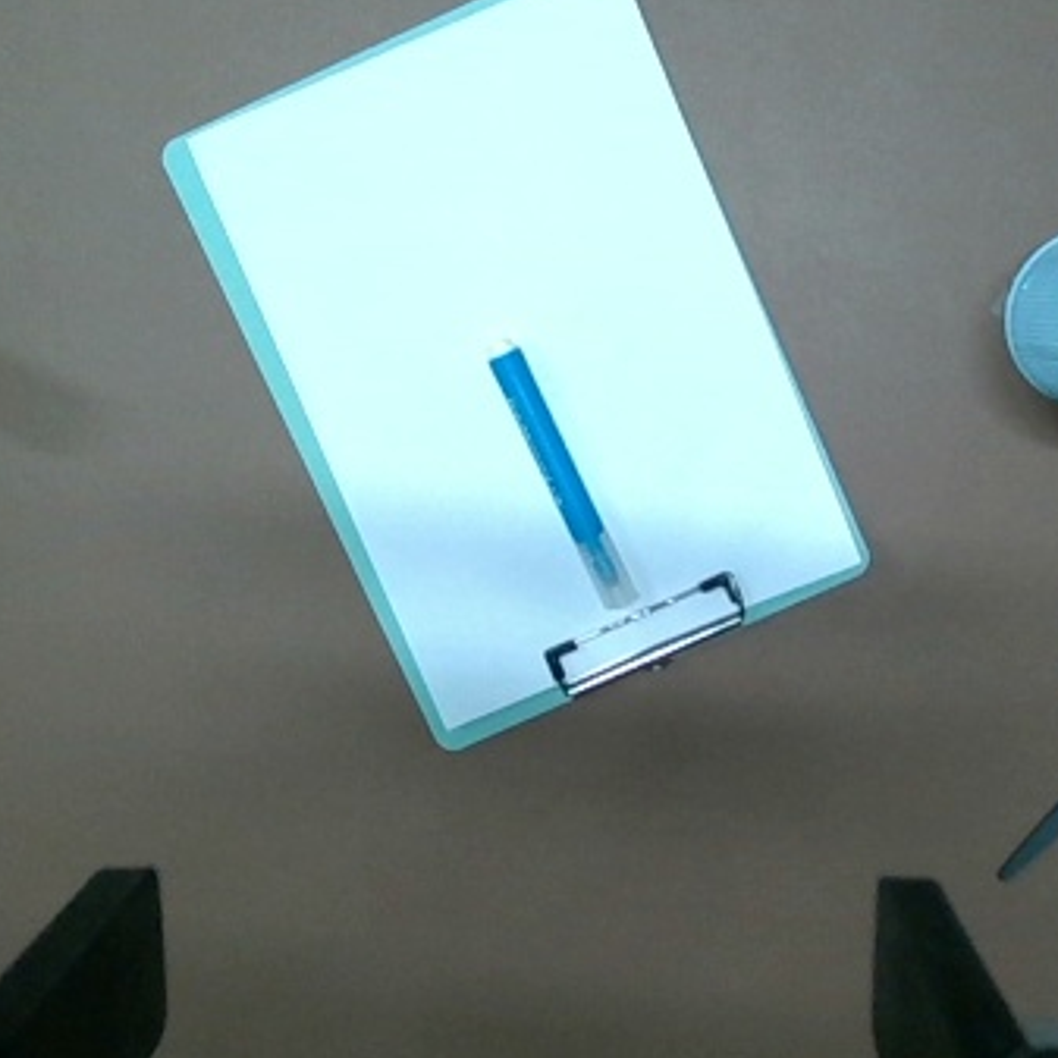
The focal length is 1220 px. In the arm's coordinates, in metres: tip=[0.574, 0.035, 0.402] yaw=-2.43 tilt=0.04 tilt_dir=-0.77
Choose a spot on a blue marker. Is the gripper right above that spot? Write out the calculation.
Blue marker: at (510, 365)
Spot straight below the gripper: (582, 531)
Offset right in the picture ≈ -0.031 m
Offset up in the picture ≈ 0.076 m
Picture right, in the arm's axes = (cos(yaw), sin(yaw)) = (cos(-2.43), sin(-2.43)) = (-0.757, -0.653)
Picture up, in the arm's axes = (-sin(yaw), cos(yaw)) = (0.653, -0.757)
Move = offset right × picture right + offset up × picture up = -0.031 × (-0.757, -0.653) + 0.076 × (0.653, -0.757) = (0.073, -0.037) m
Goal = tip + move = (0.574, 0.035) + (0.073, -0.037) = (0.647, -0.002) m
Distance to move = √(0.073² + (-0.037)²) = 0.082 m
Lined up (within 0.02 m)? 0.082 ≥ 0.02, so no
